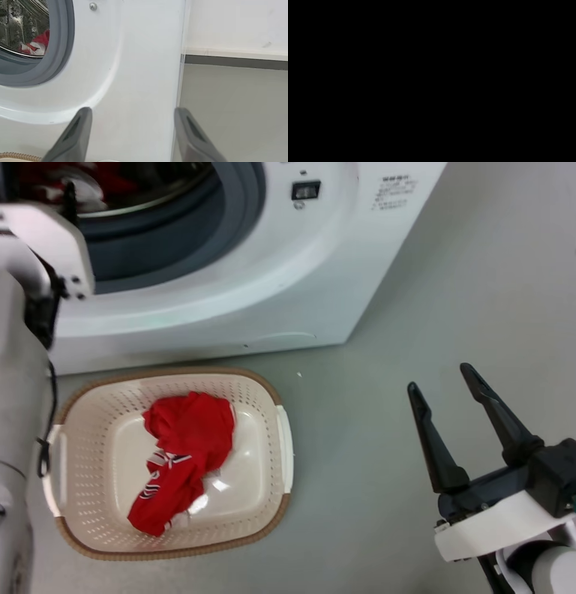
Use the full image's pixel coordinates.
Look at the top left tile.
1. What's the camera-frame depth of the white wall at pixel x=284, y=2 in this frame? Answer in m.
0.731m.
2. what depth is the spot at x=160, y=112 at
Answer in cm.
30.8cm.
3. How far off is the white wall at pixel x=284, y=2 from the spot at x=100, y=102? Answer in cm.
72.6cm.
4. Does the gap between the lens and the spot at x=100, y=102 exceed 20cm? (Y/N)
Y.
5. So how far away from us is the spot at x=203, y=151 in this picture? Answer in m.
0.082m.
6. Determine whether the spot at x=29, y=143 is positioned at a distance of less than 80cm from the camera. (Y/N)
Y.
